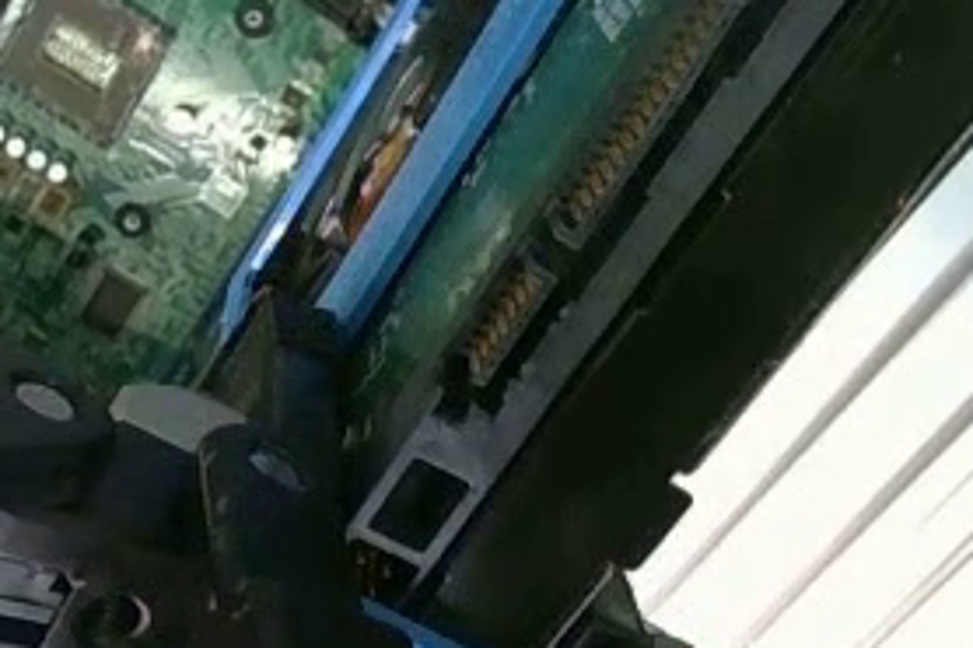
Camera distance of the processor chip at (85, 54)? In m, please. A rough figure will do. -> Close to 0.42 m.
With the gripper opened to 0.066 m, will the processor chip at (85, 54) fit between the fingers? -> Yes
